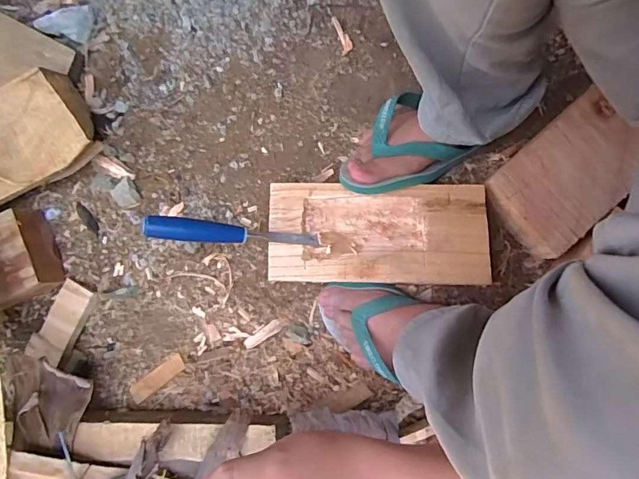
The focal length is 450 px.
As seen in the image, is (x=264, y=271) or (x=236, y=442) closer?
(x=236, y=442)

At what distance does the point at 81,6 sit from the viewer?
2.145 ft

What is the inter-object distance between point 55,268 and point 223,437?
33.6 centimetres

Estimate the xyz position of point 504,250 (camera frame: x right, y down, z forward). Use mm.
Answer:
(236, 14, 577)

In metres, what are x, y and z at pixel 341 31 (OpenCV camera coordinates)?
(0.031, -0.290, 0.633)

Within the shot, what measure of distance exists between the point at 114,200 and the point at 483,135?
19.01 inches

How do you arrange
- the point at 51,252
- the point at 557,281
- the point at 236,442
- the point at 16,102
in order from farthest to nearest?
the point at 51,252 > the point at 16,102 > the point at 236,442 > the point at 557,281

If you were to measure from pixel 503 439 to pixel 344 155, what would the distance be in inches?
19.35

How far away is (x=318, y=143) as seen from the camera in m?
0.615

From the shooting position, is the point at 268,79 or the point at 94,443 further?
the point at 268,79

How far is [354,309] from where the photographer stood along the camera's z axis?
1.783 feet

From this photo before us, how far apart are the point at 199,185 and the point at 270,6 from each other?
0.262 m

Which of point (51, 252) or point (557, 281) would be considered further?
point (51, 252)

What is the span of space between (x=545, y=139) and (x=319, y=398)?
0.410 metres

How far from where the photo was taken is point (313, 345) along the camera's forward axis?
1.891 ft

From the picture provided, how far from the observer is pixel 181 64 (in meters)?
0.641

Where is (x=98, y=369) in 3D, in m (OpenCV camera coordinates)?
(-0.306, 0.181, 0.630)

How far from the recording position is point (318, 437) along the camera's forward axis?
33.0cm

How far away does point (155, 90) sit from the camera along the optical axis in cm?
65.1

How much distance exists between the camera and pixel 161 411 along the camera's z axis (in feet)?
1.965

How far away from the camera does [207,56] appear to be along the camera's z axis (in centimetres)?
63.6

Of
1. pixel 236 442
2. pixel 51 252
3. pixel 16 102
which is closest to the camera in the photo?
pixel 236 442

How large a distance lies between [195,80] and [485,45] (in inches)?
16.27
